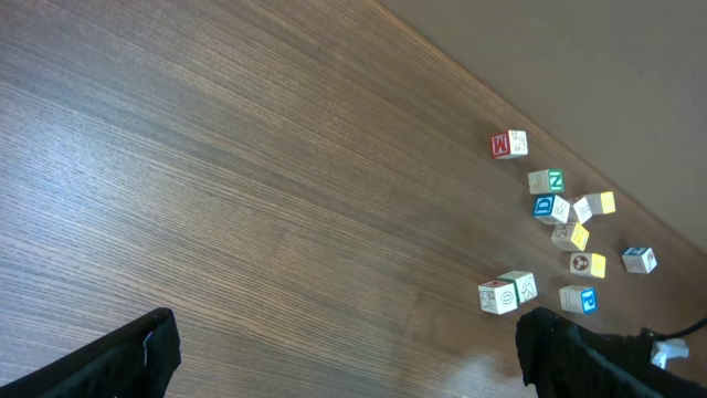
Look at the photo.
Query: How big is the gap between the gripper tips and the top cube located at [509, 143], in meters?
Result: 0.408
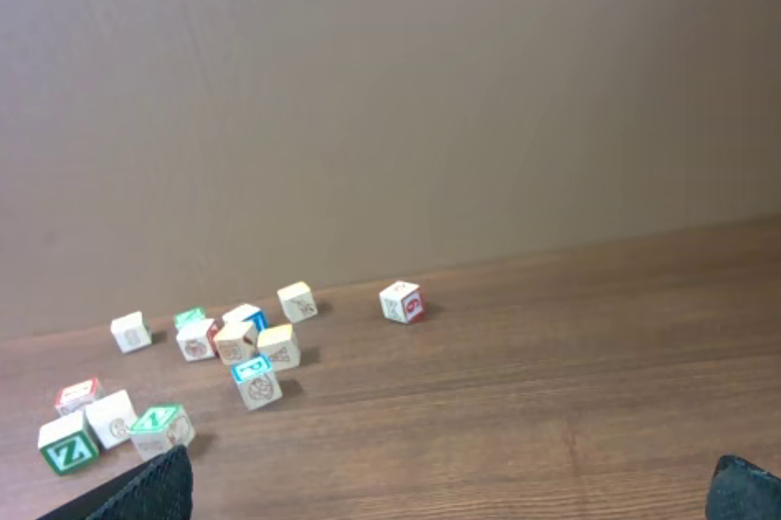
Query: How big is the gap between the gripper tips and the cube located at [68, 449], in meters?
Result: 0.438
